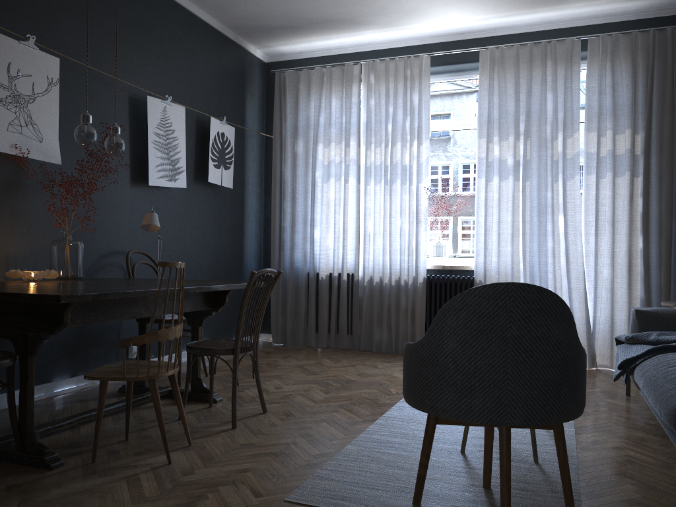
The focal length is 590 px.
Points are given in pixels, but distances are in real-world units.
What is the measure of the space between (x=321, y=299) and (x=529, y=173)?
226 cm

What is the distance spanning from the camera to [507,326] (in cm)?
181

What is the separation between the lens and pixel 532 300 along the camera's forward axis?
179 centimetres

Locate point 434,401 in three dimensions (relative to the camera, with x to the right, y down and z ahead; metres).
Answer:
(0.32, 0.46, 1.95)

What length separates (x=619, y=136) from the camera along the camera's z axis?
4.80 meters

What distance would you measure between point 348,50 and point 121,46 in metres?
2.42

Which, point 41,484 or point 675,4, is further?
point 675,4

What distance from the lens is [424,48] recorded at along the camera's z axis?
5.59 m

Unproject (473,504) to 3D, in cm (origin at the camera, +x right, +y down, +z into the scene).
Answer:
(48, 86, 209)

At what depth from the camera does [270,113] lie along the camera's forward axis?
6.17 m

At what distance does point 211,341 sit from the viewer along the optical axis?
3.29 metres

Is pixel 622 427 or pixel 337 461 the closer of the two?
pixel 337 461

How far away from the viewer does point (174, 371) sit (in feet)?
8.45

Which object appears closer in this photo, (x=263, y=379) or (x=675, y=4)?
(x=263, y=379)

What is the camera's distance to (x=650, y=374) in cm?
281

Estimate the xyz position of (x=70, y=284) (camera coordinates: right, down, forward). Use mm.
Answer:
(-1355, 108, 2963)

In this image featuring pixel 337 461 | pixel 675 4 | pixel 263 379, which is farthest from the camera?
pixel 675 4

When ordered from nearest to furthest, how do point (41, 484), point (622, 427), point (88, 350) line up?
1. point (41, 484)
2. point (622, 427)
3. point (88, 350)

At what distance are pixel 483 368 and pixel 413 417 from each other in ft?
4.89

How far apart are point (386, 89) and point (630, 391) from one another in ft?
10.8

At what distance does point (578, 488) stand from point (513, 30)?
4.30 m

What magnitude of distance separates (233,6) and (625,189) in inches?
142

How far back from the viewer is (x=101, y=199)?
403cm
